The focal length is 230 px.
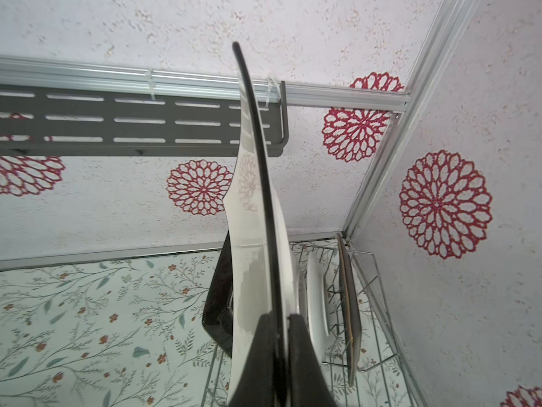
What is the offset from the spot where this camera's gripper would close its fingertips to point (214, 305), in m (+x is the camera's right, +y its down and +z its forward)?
(-0.085, 0.089, 0.240)

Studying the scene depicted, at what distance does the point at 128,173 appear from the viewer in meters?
0.519

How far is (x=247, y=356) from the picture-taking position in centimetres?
7.2

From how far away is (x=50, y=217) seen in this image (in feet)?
1.817

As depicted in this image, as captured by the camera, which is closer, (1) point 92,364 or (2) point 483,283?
(2) point 483,283

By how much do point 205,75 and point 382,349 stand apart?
647 mm

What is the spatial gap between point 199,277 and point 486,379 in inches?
23.97

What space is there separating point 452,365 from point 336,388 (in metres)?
0.238

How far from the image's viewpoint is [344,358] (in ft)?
1.626

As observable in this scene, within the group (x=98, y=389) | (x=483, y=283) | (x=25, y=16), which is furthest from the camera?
(x=98, y=389)

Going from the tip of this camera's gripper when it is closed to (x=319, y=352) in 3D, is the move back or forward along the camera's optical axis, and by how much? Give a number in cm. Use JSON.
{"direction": "forward", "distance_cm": 31.2}

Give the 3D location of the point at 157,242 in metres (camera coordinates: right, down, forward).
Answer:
(-0.320, 0.102, 0.665)

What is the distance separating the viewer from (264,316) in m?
0.091

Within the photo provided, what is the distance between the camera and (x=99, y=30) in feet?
1.142

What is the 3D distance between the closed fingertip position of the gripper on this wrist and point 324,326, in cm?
36.5

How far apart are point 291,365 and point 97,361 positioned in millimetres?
570

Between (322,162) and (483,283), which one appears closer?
(483,283)

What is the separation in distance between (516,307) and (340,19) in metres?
0.522

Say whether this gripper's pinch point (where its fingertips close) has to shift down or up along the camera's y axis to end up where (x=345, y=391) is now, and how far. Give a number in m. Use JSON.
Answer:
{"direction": "down", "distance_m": 0.300}

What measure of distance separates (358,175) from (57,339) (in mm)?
767

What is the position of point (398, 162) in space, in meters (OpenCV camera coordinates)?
(0.326, -0.097, 0.559)

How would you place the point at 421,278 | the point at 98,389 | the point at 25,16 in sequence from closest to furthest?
the point at 25,16 < the point at 98,389 < the point at 421,278

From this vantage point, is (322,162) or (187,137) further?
(322,162)

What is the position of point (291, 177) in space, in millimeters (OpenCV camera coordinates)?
(57, -65, 602)

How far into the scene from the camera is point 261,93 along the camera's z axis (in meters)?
0.415

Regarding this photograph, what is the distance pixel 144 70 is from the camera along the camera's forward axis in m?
0.371

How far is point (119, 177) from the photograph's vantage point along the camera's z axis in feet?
1.712
